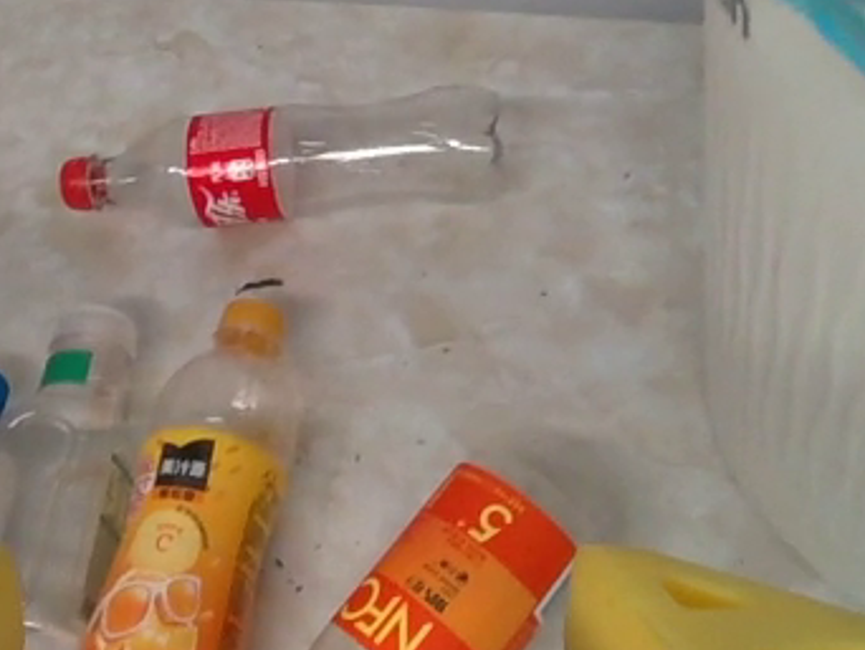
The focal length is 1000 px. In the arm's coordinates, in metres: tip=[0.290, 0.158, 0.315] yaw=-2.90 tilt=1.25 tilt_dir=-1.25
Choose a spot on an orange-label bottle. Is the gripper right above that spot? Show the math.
Orange-label bottle: pixel (428, 628)
Spot straight below the gripper: below the picture
Offset right in the picture ≈ -0.010 m
Offset up in the picture ≈ 0.097 m
Picture right, in the arm's axes = (cos(yaw), sin(yaw)) = (cos(-2.90), sin(-2.90)) = (-0.971, -0.239)
Picture up, in the arm's axes = (-sin(yaw), cos(yaw)) = (0.239, -0.971)
Move = offset right × picture right + offset up × picture up = -0.010 × (-0.971, -0.239) + 0.097 × (0.239, -0.971) = (0.033, -0.092) m
New position = tip + move = (0.290, 0.158) + (0.033, -0.092) = (0.323, 0.066) m
Distance to move = √(0.033² + (-0.092)²) = 0.098 m
Lined up (within 0.02 m)? 0.098 ≥ 0.02, so no
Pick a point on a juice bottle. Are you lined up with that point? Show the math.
Juice bottle: pixel (168, 600)
Spot straight below the gripper: below the picture
Offset right in the picture ≈ -0.101 m
Offset up in the picture ≈ 0.116 m
Picture right, in the arm's axes = (cos(yaw), sin(yaw)) = (cos(-2.90), sin(-2.90)) = (-0.971, -0.239)
Picture up, in the arm's axes = (-sin(yaw), cos(yaw)) = (0.239, -0.971)
Move = offset right × picture right + offset up × picture up = -0.101 × (-0.971, -0.239) + 0.116 × (0.239, -0.971) = (0.126, -0.088) m
New position = tip + move = (0.290, 0.158) + (0.126, -0.088) = (0.416, 0.070) m
Distance to move = √(0.126² + (-0.088)²) = 0.154 m
Lined up (within 0.02 m)? 0.154 ≥ 0.02, so no
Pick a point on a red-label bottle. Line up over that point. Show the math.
Red-label bottle: pixel (289, 155)
Spot straight below the gripper: below the picture
Offset right in the picture ≈ -0.057 m
Offset up in the picture ≈ 0.349 m
Picture right, in the arm's axes = (cos(yaw), sin(yaw)) = (cos(-2.90), sin(-2.90)) = (-0.971, -0.239)
Picture up, in the arm's axes = (-sin(yaw), cos(yaw)) = (0.239, -0.971)
Move = offset right × picture right + offset up × picture up = -0.057 × (-0.971, -0.239) + 0.349 × (0.239, -0.971) = (0.139, -0.325) m
New position = tip + move = (0.290, 0.158) + (0.139, -0.325) = (0.429, -0.167) m
Distance to move = √(0.139² + (-0.325)²) = 0.353 m
Lined up before the move (within 0.02 m)? 0.353 ≥ 0.02, so no
